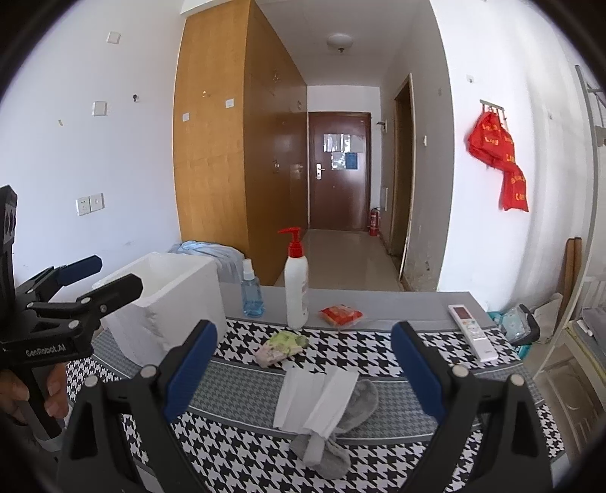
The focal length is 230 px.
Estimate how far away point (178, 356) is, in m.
0.076
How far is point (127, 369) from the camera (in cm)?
30.2
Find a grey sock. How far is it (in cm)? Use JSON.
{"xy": [352, 413], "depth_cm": 25.9}
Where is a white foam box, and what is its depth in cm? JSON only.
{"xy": [171, 300], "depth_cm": 27.7}
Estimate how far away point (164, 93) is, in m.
1.102
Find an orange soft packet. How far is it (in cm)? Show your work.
Position in the image: (341, 315)
Edge pixels: (322, 309), (357, 323)
Span in pixels = √((357 - 322)² + (323 - 309)²) = 38 px
Actual span ≈ 7.8 cm
Distance from the camera = focal length · actual span / span in pixels = 230 · 7.8 / 38 = 47.2 cm
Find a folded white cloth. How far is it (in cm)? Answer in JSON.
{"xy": [318, 402], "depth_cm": 25.8}
